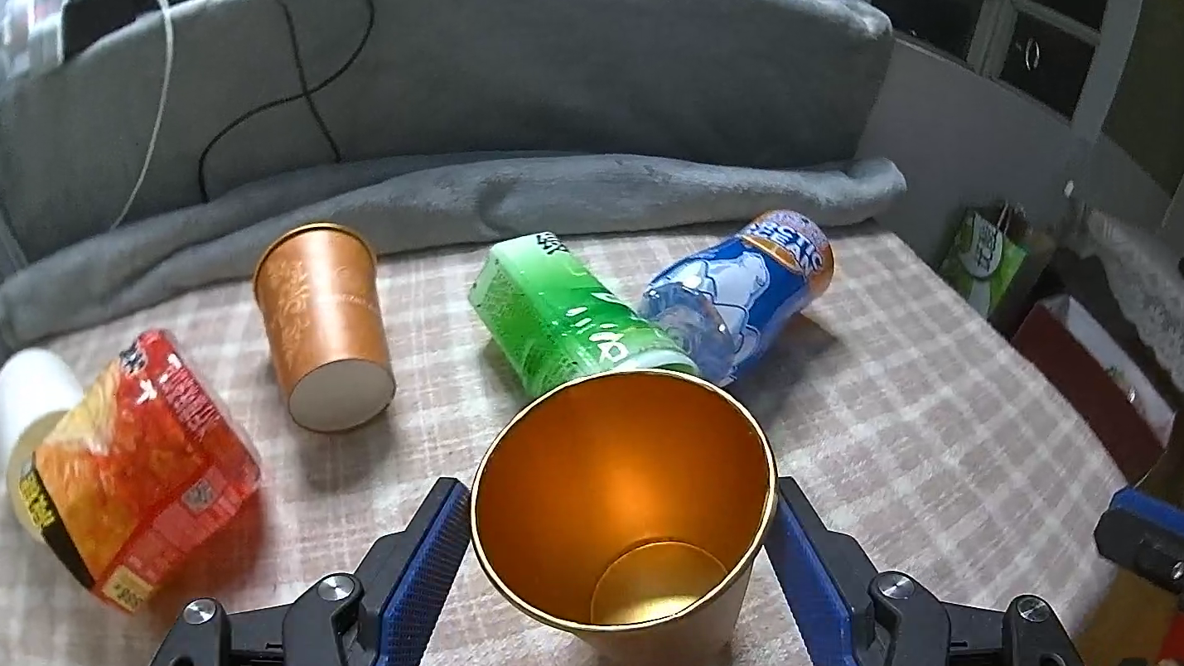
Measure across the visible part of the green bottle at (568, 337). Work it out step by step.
Real size ≈ 5.5 cm
Endpoints: (524, 387), (610, 291)
Size in the image = √((610 - 524)² + (387 - 291)²) = 129 px
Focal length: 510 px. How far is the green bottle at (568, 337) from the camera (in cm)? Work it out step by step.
Distance from the camera = focal length · real size / size in the image = 510 · 5.5 / 129 = 21.7 cm
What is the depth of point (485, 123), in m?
0.332
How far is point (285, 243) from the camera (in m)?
0.212
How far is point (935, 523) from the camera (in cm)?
21.5
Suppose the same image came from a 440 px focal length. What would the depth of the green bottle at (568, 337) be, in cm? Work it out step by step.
Distance from the camera = focal length · real size / size in the image = 440 · 5.5 / 129 = 18.8 cm
